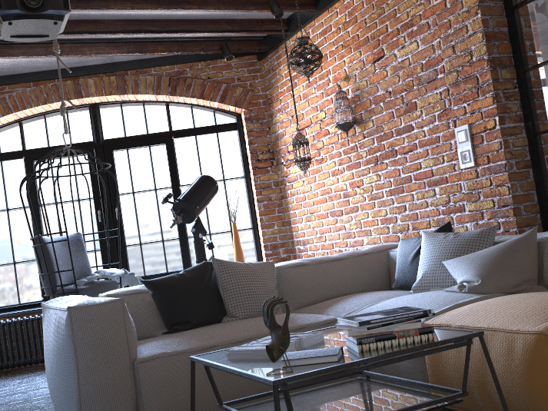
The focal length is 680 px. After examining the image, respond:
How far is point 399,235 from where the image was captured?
4.96 m

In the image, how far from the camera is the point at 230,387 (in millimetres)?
3199

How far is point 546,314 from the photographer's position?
2517 millimetres

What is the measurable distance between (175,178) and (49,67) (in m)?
1.58

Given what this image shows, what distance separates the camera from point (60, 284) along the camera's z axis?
16.0ft

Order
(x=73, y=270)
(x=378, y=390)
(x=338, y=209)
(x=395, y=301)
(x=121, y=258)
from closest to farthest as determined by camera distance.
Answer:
1. (x=378, y=390)
2. (x=395, y=301)
3. (x=73, y=270)
4. (x=338, y=209)
5. (x=121, y=258)

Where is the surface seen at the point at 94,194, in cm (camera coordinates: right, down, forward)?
(-177, -11, 664)

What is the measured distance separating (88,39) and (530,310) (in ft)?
14.4

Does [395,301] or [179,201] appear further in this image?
[179,201]

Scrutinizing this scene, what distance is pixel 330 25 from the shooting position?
5.46 meters

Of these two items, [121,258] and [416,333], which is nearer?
[416,333]

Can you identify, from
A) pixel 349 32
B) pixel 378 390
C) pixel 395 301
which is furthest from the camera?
pixel 349 32

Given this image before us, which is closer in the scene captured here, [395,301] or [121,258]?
[395,301]

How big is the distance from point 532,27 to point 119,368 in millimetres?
2913

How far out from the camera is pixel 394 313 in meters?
2.24

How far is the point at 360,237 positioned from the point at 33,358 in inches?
121

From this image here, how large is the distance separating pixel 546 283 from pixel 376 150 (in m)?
2.04

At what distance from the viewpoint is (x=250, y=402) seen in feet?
10.6

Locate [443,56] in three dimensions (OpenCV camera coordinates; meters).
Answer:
(1.06, -0.93, 4.31)

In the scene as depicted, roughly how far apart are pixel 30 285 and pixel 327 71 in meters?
39.7

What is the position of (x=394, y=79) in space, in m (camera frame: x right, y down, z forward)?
(0.84, -0.88, 4.79)

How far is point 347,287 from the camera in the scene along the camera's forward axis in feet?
14.1

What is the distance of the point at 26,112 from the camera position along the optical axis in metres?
6.42
